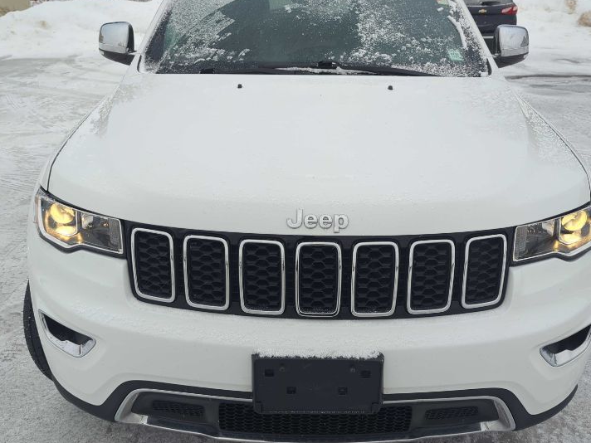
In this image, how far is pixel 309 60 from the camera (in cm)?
267

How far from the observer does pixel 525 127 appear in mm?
2135

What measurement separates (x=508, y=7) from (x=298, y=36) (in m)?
10.4

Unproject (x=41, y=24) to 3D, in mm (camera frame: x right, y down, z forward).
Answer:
(-6821, -5299, 15557)

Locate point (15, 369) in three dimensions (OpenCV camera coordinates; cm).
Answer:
(-125, 66, 258)

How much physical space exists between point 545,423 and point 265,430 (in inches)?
47.1

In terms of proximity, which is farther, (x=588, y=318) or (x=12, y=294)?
(x=12, y=294)

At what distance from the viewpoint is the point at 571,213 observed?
70.9 inches

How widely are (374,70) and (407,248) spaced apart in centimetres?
122

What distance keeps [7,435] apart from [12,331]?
2.55 ft

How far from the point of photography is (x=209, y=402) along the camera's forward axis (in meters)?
1.69

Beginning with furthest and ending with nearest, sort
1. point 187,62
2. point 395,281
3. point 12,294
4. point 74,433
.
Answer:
1. point 12,294
2. point 187,62
3. point 74,433
4. point 395,281

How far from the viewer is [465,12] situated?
3.07 metres

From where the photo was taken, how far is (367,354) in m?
1.62

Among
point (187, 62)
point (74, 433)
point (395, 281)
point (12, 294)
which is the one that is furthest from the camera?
point (12, 294)

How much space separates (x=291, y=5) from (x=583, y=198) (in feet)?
5.90

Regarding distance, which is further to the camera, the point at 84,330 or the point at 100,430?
the point at 100,430

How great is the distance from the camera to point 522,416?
1.77 metres

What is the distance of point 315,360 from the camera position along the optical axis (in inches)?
63.9

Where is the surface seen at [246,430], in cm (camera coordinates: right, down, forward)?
(-15, 63, 177)

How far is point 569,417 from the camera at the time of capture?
2.33 m

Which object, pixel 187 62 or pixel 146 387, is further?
pixel 187 62

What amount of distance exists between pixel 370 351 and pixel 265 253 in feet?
1.32
